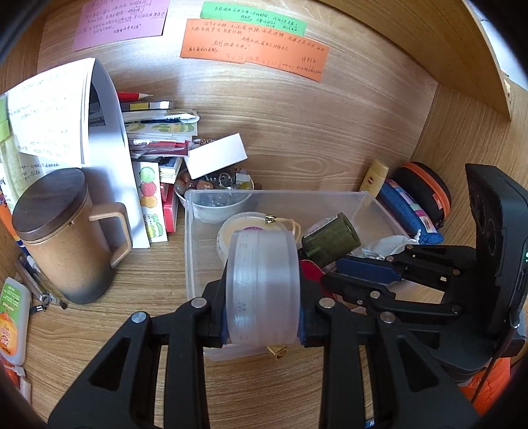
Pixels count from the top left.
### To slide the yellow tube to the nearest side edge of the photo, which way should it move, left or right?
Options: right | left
right

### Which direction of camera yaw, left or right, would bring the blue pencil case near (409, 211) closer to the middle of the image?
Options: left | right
right

